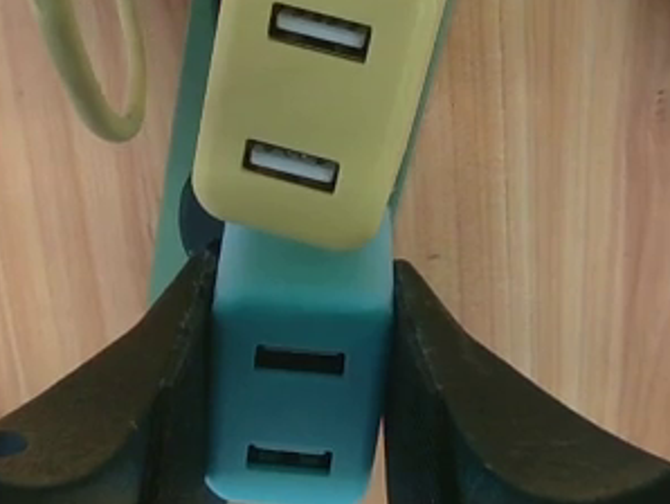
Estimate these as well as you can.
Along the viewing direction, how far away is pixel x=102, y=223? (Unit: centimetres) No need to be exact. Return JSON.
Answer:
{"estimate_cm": 22}
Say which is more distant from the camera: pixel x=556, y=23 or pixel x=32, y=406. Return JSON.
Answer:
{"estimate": "pixel x=556, y=23"}
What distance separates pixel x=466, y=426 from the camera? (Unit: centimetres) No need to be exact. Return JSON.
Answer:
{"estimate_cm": 8}
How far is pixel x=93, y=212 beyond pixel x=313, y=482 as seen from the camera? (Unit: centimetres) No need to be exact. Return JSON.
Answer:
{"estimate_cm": 9}
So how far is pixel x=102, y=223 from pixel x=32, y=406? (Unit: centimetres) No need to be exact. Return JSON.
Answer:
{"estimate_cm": 14}
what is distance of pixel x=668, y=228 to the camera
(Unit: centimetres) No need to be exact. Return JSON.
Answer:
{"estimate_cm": 18}
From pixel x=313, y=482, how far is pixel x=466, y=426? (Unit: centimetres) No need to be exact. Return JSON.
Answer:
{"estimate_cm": 5}
